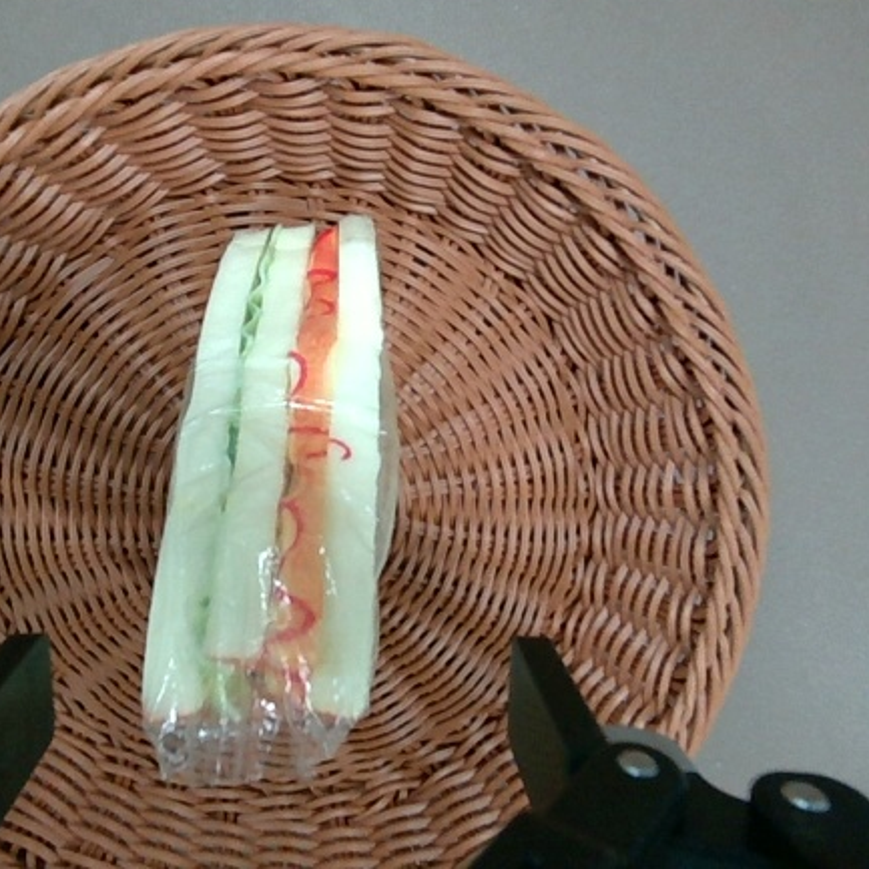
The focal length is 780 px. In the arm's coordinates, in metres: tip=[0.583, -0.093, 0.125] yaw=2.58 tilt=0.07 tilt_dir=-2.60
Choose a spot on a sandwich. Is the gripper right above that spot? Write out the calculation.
Sandwich: at (281, 498)
Going straight down, the gripper lands at: (287, 646)
Gap right in the image ~ -0.001 m
Gap up in the image ~ 0.028 m
Image right, in the arm's axes = (cos(yaw), sin(yaw)) = (cos(2.58), sin(2.58)) = (-0.846, 0.533)
Image up, in the arm's axes = (-sin(yaw), cos(yaw)) = (-0.533, -0.846)
Move = gap right * image right + gap up * image up = -0.001 * (-0.846, 0.533) + 0.028 * (-0.533, -0.846) = (-0.014, -0.024) m
Target = tip + move = (0.583, -0.093) + (-0.014, -0.024) = (0.569, -0.117) m
Distance to move = sqrt((-0.014)**2 + (-0.024)**2) = 0.028 m
Lined up (within 0.02 m)? 0.028 >= 0.02, so no
